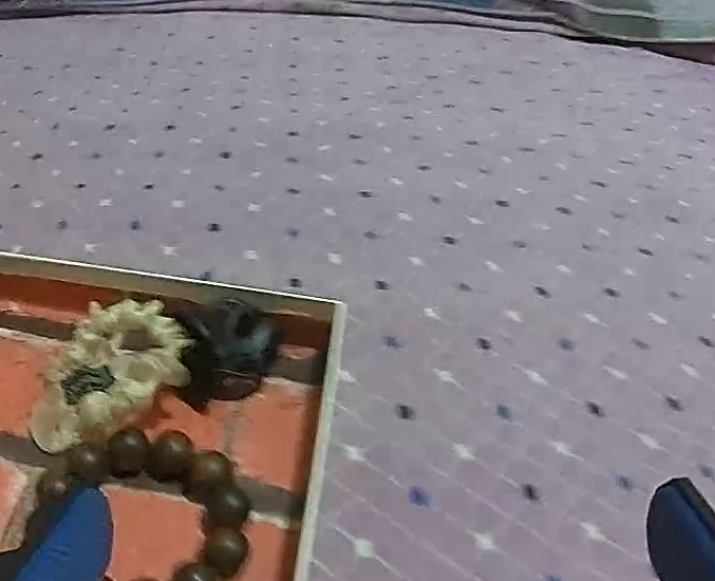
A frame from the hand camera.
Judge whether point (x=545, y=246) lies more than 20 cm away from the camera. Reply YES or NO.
YES
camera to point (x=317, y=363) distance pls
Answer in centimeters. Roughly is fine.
34 cm
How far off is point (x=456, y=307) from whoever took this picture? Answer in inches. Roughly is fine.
15 in
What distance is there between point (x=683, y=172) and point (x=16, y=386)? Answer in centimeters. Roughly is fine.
61 cm
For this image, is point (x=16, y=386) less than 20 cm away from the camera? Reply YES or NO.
NO
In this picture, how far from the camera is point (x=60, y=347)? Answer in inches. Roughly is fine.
13 in
